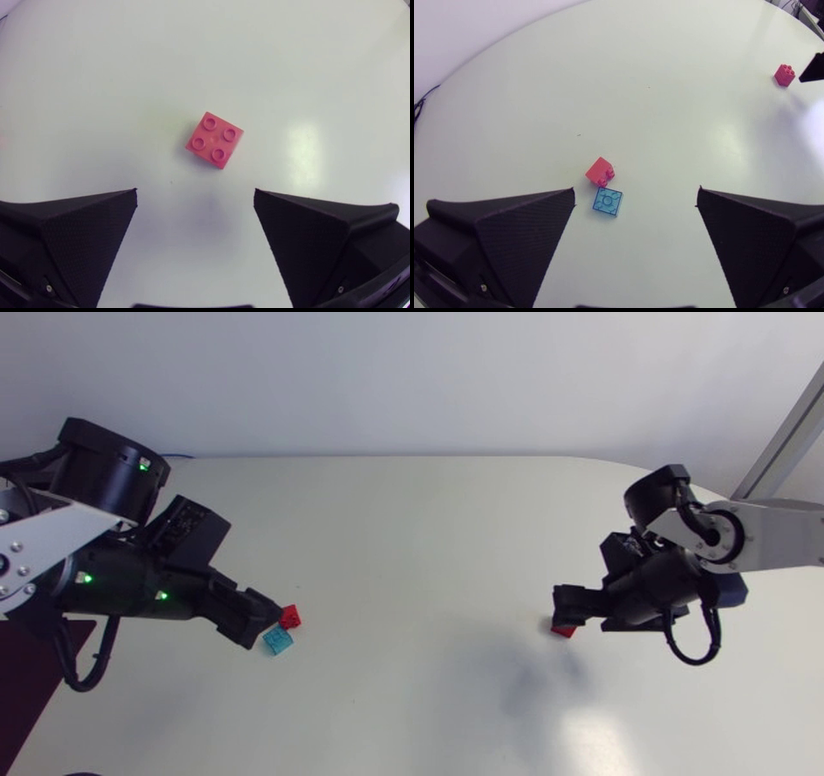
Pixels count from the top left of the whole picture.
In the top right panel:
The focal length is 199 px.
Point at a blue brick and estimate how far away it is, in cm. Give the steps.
Location: (607, 202)
Edges: (595, 198), (620, 204)
Span in pixels = sqrt((620 - 595)^2 + (204 - 198)^2) = 26 px
Real span: about 3.2 cm
Depth = focal length * real span / span in pixels = 199 * 3.2 / 26 = 24.5 cm
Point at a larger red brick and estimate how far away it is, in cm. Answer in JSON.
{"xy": [784, 74], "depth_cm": 32.3}
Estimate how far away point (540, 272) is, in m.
0.07
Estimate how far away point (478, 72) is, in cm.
40.5
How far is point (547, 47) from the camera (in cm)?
41.7
